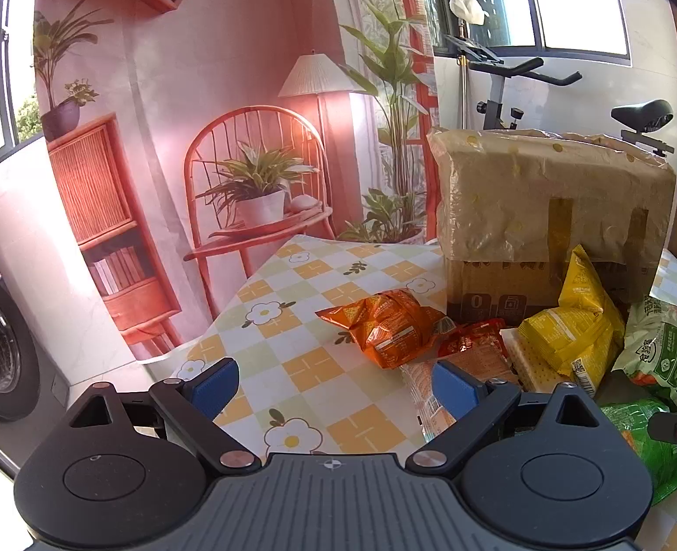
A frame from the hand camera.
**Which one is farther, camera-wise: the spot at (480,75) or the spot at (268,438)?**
spot at (480,75)

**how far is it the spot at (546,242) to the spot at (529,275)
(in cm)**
4.5

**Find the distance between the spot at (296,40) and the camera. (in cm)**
72.0

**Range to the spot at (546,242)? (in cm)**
28.8

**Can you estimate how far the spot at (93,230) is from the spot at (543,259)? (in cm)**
91.3

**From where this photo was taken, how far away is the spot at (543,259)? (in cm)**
29.7

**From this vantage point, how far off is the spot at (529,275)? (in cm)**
31.7

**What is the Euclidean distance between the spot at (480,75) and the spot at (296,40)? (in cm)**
107.7

